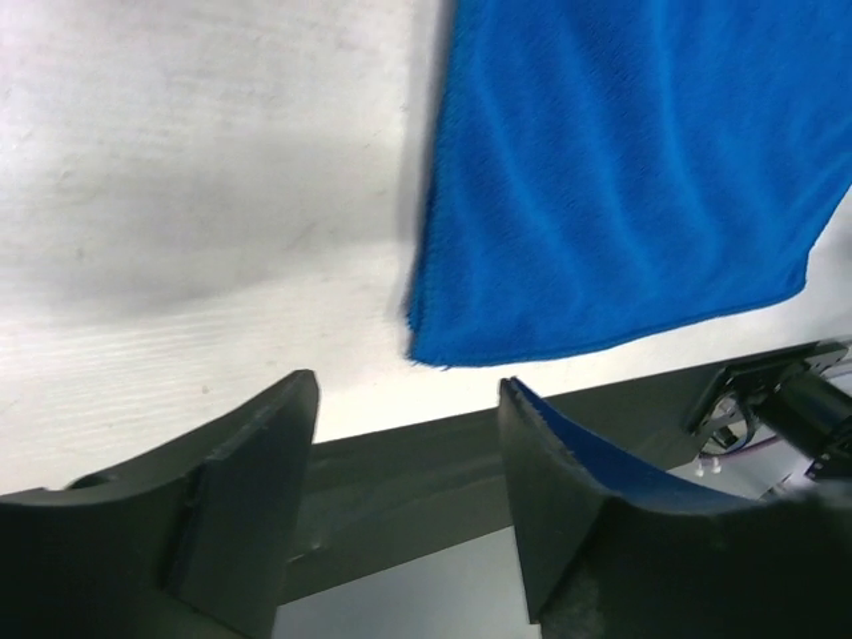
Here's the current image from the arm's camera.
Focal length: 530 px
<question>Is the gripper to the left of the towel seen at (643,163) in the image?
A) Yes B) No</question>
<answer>A) Yes</answer>
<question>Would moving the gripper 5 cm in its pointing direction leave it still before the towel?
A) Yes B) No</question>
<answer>A) Yes</answer>
